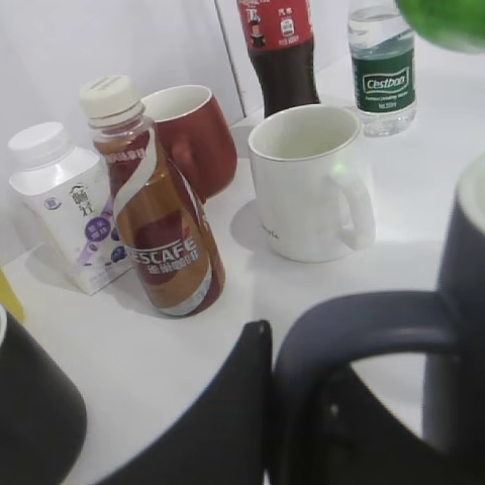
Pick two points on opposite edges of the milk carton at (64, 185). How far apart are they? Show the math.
True span ≈ 12.7 cm
Edge pixels: (26, 129), (124, 272)
Span in pixels = sqrt((124 - 26)^2 + (272 - 129)^2) = 173 px
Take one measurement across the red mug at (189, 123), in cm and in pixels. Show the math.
True span ≈ 10.8 cm
Edge pixels: (171, 88), (225, 189)
Span in pixels = sqrt((225 - 171)^2 + (189 - 88)^2) = 115 px
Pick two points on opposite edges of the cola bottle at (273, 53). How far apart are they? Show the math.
True span ≈ 5.7 cm
Edge pixels: (249, 59), (314, 45)
Span in pixels = sqrt((314 - 249)^2 + (59 - 45)^2) = 66 px
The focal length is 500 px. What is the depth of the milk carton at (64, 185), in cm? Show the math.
Distance from the camera = focal length * true span / span in pixels = 500 * 12.7 / 173 = 36.7 cm
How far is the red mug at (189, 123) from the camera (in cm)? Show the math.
Distance from the camera = focal length * true span / span in pixels = 500 * 10.8 / 115 = 47.0 cm
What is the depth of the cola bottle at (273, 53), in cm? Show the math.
Distance from the camera = focal length * true span / span in pixels = 500 * 5.7 / 66 = 43.2 cm
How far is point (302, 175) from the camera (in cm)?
32.2
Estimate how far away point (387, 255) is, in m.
0.355
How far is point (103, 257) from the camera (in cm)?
38.1
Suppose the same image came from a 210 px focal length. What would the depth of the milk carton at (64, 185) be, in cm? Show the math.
Distance from the camera = focal length * true span / span in pixels = 210 * 12.7 / 173 = 15.4 cm
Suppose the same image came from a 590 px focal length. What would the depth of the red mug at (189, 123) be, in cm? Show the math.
Distance from the camera = focal length * true span / span in pixels = 590 * 10.8 / 115 = 55.4 cm
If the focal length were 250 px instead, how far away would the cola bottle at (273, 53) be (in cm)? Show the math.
Distance from the camera = focal length * true span / span in pixels = 250 * 5.7 / 66 = 21.6 cm
